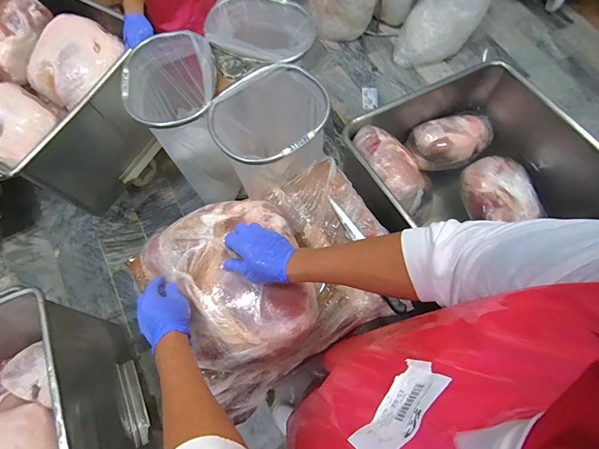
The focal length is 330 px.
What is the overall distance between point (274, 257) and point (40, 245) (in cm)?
152.5

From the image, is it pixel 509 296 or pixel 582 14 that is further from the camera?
pixel 582 14

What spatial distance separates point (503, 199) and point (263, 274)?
957 mm

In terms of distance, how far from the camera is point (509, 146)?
117.4cm

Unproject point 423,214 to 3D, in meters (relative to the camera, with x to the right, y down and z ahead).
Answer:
(0.451, -0.035, 1.211)

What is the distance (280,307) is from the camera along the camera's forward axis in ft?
1.963

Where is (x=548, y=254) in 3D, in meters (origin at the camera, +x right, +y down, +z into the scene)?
(0.216, 0.026, 0.290)

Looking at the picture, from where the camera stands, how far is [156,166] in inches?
65.84

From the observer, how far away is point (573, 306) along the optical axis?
223 millimetres

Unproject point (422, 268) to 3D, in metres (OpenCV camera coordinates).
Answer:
(0.151, 0.054, 0.409)

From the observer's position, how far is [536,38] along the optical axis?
1.957 metres

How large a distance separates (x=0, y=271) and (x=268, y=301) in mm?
1551

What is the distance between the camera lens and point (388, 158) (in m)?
1.011

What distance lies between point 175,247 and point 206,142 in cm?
62.9

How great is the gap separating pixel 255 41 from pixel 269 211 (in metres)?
0.900

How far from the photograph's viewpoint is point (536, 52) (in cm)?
192.8

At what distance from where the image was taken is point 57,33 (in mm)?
1039

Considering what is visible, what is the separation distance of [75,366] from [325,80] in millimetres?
1752

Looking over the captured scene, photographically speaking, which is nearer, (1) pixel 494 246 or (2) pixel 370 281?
(1) pixel 494 246

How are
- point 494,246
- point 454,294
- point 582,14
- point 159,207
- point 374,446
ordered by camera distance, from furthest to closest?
point 582,14 > point 159,207 > point 454,294 > point 494,246 > point 374,446

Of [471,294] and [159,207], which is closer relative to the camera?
[471,294]

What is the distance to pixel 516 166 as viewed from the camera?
1.170 metres

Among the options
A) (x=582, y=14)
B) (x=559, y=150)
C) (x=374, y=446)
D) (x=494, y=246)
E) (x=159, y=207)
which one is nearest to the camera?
(x=374, y=446)
